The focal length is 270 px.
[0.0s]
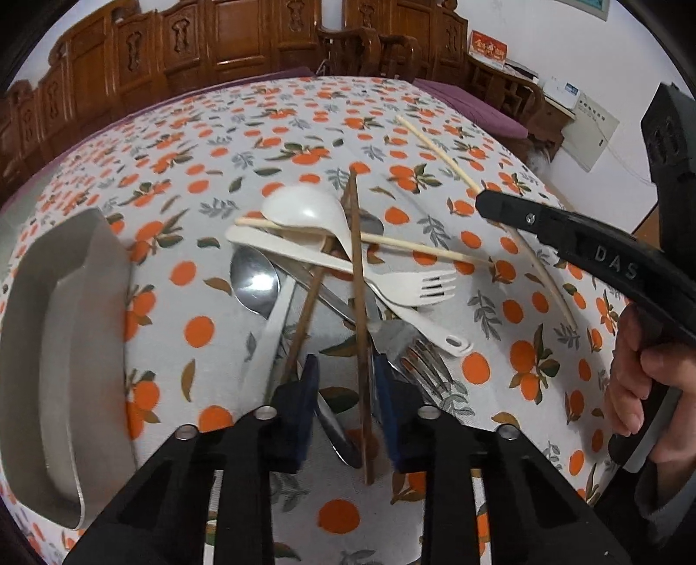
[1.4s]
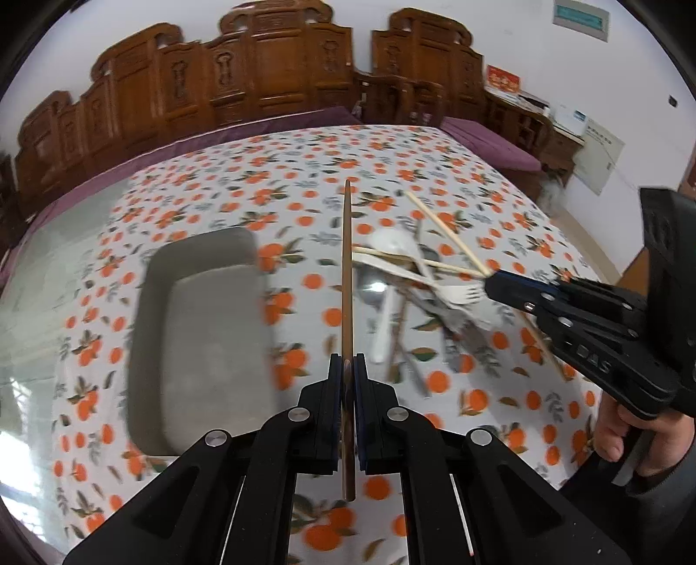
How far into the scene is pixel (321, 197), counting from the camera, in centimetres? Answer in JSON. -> {"answer_cm": 37.8}
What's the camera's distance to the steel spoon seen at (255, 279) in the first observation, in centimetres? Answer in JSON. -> {"answer_cm": 15.8}
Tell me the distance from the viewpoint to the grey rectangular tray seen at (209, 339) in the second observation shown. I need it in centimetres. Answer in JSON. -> {"answer_cm": 23.1}
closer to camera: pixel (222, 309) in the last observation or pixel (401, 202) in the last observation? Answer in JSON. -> {"answer": "pixel (222, 309) in the last observation"}
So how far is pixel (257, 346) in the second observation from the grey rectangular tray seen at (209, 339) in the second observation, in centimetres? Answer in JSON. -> {"answer_cm": 5.0}
